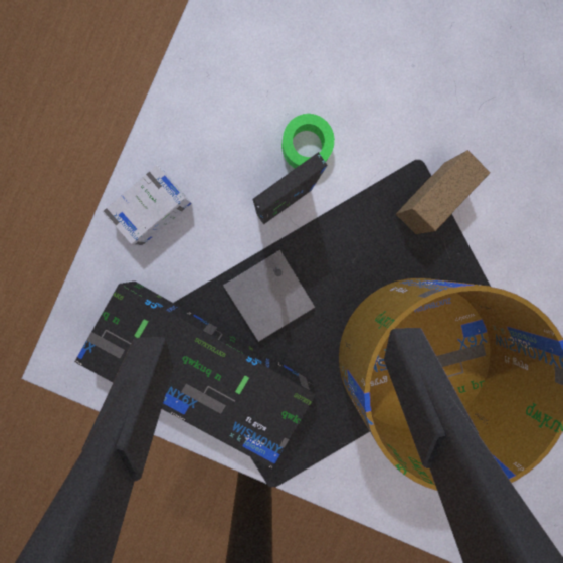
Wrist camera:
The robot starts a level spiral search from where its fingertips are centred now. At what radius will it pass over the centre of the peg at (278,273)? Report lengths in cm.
1.7cm.

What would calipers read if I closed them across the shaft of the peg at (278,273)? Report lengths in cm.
0.6cm.

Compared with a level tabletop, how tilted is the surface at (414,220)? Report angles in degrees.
90°.

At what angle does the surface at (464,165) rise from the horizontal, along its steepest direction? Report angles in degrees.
0°.

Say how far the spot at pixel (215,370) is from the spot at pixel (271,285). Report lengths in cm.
10.1cm.

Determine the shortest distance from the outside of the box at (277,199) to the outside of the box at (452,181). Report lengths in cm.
9.3cm.

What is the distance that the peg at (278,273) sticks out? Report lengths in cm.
7.0cm.

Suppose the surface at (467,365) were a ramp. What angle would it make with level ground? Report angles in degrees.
0°.

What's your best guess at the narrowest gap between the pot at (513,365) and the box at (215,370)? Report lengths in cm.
3.3cm.

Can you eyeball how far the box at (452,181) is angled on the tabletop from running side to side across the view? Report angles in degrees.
47°.

